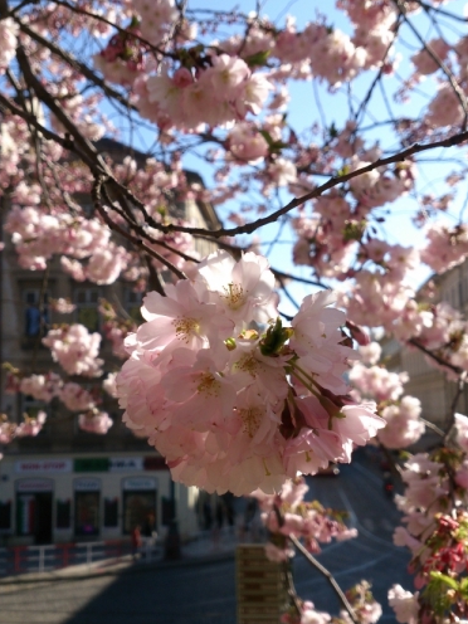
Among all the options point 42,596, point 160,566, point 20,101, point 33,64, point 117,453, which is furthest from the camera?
point 117,453

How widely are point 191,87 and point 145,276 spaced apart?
5.66m

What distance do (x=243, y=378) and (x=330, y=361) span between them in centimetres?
14

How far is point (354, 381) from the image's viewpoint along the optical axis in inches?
184

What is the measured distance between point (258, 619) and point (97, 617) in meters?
5.55

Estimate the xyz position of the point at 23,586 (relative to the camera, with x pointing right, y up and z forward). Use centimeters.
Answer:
(-382, -499, 1082)

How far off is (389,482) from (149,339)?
21.8 metres

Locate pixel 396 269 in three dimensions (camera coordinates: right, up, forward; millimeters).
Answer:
(932, 240, 3500)

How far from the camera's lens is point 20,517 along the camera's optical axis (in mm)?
16162

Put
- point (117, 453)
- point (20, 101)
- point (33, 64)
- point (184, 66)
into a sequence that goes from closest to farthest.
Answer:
point (184, 66) < point (20, 101) < point (33, 64) < point (117, 453)

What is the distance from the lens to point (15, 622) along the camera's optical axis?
8005 mm

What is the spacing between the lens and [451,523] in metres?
1.92

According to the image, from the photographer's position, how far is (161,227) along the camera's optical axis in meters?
1.36

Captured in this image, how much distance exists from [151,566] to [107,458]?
4.39 m

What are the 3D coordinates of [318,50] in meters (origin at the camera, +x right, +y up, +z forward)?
(0.59, 1.80, 4.27)

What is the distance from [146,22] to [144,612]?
28.9 feet

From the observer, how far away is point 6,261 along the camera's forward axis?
50.2 feet

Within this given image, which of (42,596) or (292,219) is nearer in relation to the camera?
(292,219)

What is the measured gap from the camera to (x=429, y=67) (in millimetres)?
4941

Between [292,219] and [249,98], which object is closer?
[249,98]

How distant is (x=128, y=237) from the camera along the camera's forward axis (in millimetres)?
1460

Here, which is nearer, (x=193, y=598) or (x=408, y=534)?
(x=408, y=534)

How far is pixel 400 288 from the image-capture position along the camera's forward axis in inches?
141
